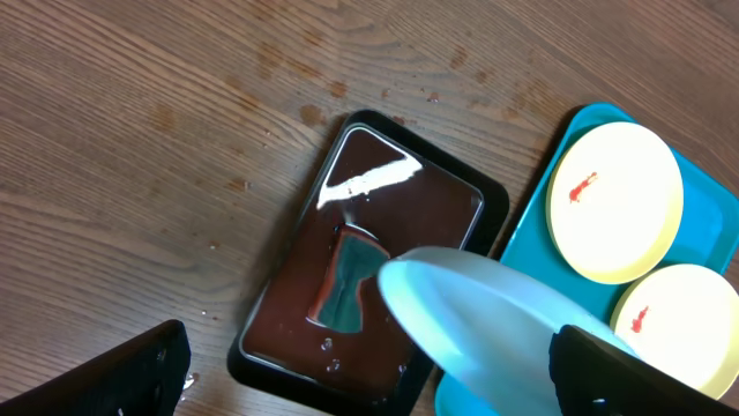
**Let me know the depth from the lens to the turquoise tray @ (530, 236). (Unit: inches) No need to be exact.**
17 in

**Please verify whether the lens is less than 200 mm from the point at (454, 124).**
Nope

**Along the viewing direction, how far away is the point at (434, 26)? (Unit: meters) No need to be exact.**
0.38 m

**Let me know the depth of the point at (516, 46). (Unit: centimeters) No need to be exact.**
41 cm

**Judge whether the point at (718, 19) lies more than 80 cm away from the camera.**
Nope

